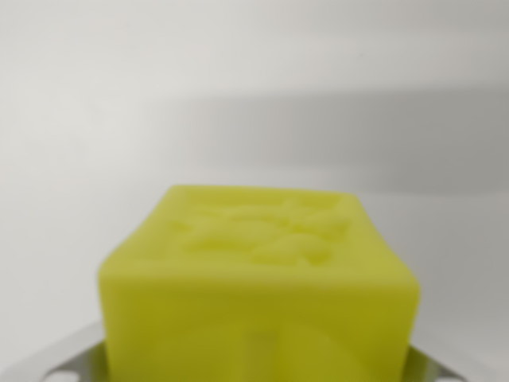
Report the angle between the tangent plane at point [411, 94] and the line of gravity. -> 90°
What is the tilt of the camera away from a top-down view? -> 16°
